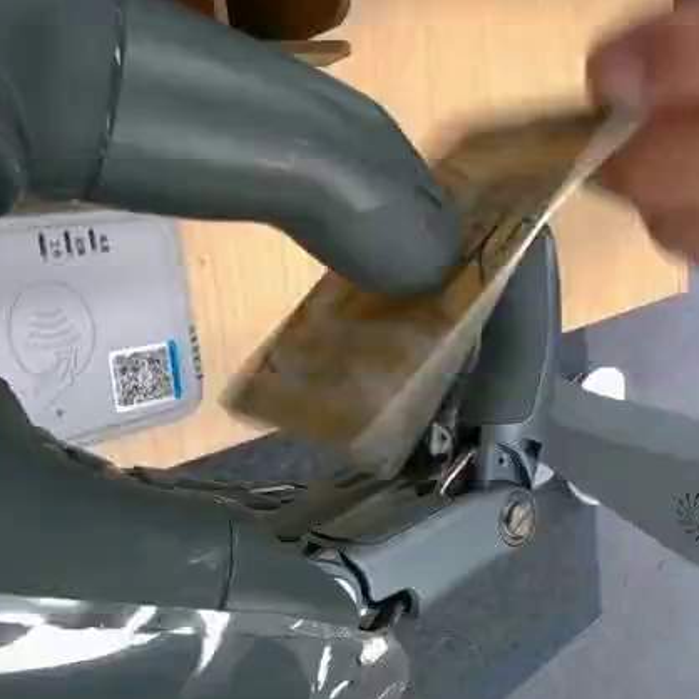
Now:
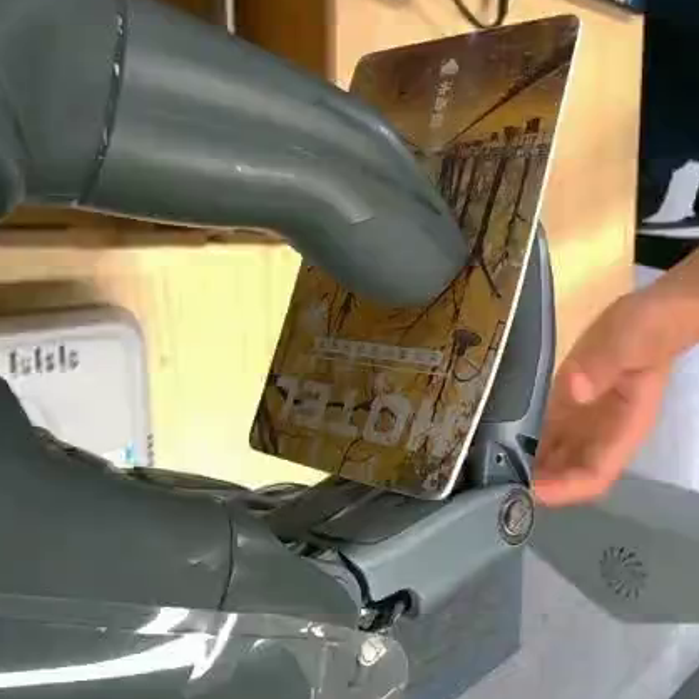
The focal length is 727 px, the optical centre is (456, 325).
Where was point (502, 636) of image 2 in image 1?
[583, 601]
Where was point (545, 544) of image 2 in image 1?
[616, 498]
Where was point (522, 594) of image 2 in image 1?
[598, 558]
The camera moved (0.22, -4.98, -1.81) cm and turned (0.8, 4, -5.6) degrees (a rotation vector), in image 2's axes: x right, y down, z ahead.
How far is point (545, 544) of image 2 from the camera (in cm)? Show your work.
In image 1: (616, 498)
Lens distortion: small
Corrected for the turn = (616, 498) rotated by (-0.8, -4, 5.6) degrees = (546, 519)
Disparity in y = 519 - 544 = -25 px
Pixels from centre = 519 - 325 = 194 px
Depth = (focal length * move down - pixels from centre * move ahead) / disparity = (727 * (-4.98) - 194 * (-1.81)) / (-25) = (-3620.46 - (-351.14)) / (-25) = -3269.32 / (-25) = 130.8 cm
